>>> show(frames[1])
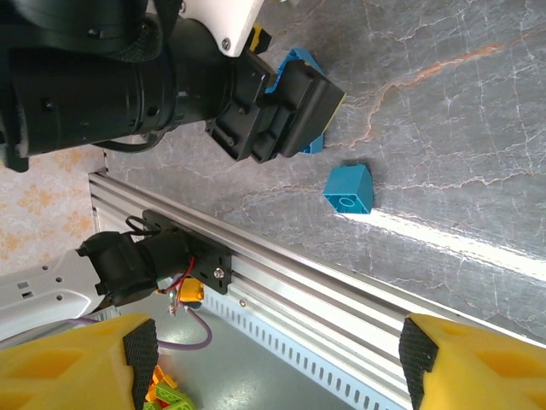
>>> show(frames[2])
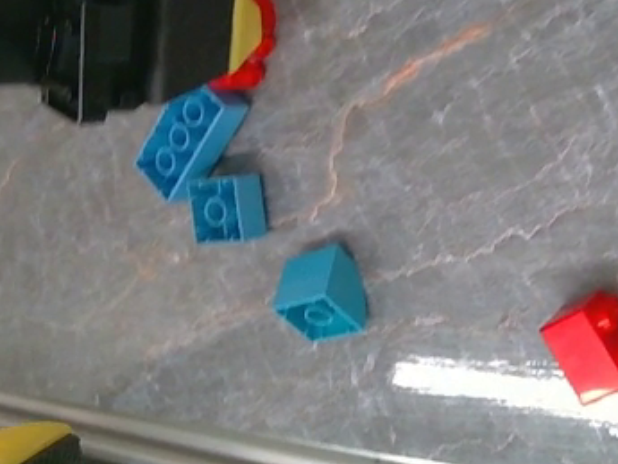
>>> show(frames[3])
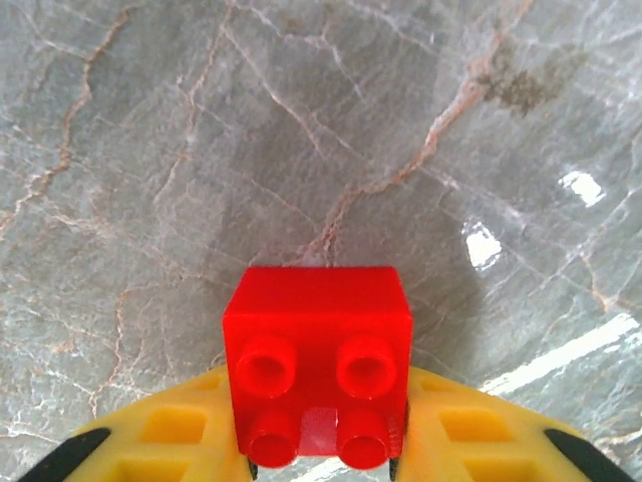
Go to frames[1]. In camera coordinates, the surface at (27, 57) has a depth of 11.7 centimetres.
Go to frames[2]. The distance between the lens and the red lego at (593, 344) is 24.3 centimetres.
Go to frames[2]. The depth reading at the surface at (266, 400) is 37.8 centimetres.
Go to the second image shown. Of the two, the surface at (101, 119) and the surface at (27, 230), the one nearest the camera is the surface at (101, 119).
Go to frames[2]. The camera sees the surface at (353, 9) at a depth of 31.3 centimetres.
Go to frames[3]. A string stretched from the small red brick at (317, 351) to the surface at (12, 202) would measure 6.9 centimetres.
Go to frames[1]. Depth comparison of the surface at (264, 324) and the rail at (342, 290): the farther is the surface at (264, 324).
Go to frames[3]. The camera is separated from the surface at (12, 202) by 8.0 centimetres.
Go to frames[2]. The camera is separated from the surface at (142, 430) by 44.0 centimetres.
